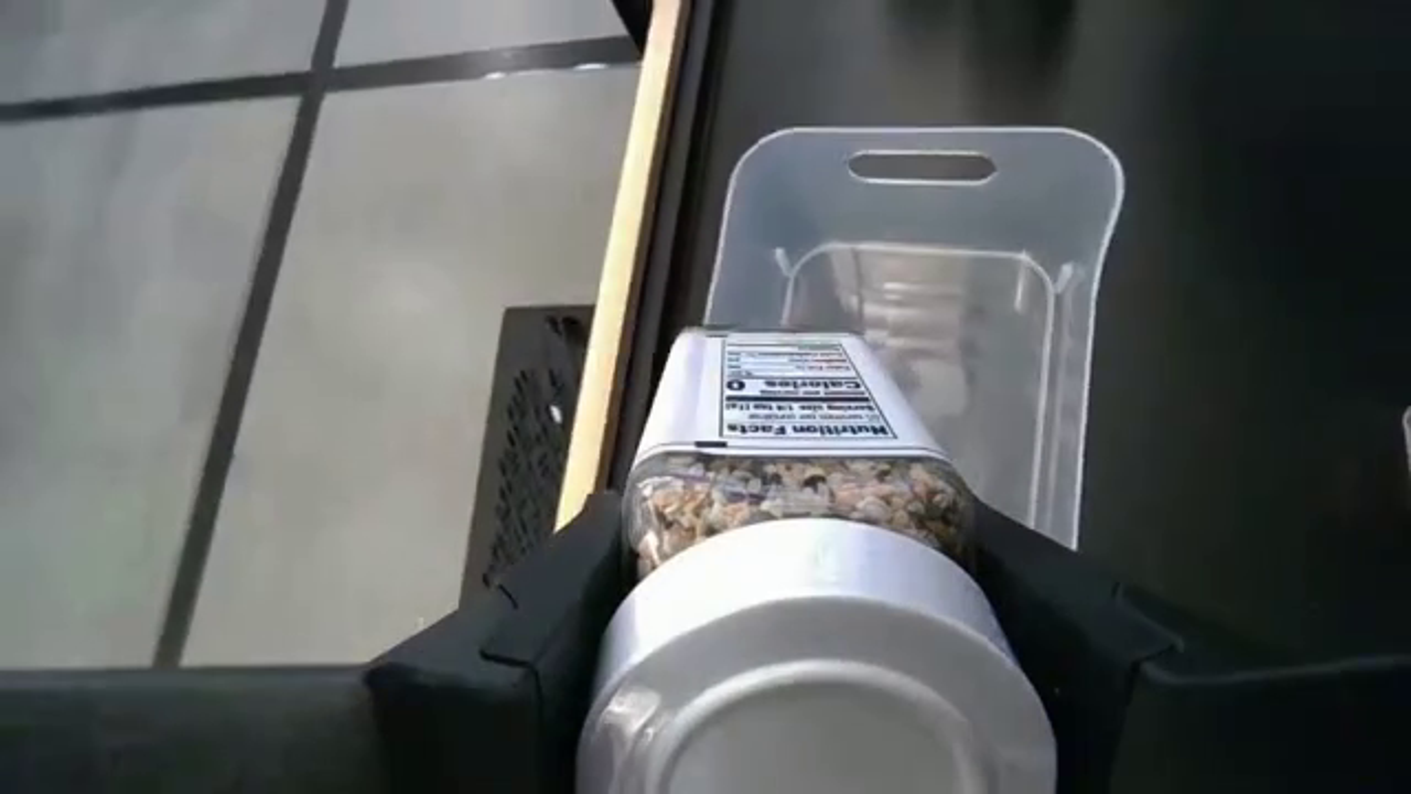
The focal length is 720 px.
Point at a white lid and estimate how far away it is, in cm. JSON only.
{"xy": [810, 673], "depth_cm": 6.2}
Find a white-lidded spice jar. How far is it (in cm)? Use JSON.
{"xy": [785, 437], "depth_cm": 9.2}
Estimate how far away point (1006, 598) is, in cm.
7.6
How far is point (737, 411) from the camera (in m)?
0.101
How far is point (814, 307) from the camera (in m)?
0.341
